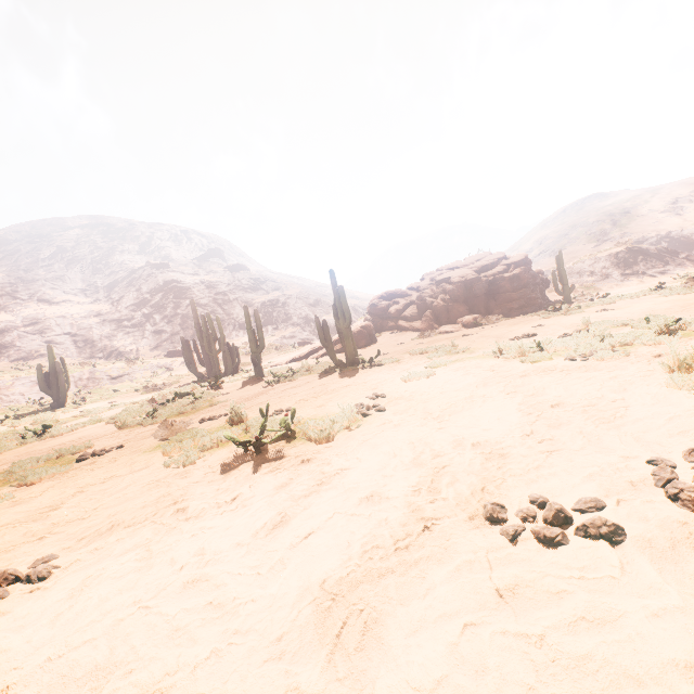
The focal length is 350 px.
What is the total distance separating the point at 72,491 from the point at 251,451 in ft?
8.46

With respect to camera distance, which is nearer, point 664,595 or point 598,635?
point 598,635

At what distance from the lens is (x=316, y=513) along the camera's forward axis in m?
2.94

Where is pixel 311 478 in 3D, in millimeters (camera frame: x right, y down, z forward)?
(-371, 1387, 3652)

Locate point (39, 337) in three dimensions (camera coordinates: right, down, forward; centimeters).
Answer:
(-4275, -128, 4825)

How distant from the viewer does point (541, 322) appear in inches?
550

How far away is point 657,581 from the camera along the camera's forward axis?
1605 mm

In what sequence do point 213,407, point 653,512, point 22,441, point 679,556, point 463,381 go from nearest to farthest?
1. point 679,556
2. point 653,512
3. point 463,381
4. point 213,407
5. point 22,441

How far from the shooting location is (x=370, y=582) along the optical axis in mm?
2018

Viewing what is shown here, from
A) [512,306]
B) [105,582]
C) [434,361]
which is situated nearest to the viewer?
[105,582]

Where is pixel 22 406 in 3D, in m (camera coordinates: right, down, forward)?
(-22.97, 4.18, 24.55)

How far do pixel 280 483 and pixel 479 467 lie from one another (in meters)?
2.06

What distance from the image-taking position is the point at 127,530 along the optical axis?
3.33 meters

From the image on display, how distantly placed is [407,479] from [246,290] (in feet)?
210

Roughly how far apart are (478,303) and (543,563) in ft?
70.8

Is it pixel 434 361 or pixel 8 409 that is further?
pixel 8 409

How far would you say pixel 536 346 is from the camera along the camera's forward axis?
26.7 feet

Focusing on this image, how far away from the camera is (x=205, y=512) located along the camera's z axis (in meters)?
3.35

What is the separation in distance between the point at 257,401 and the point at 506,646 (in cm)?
896

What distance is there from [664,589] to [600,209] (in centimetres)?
8476

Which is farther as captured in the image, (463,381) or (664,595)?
(463,381)

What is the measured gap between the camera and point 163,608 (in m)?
2.15

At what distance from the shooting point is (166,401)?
13.4m
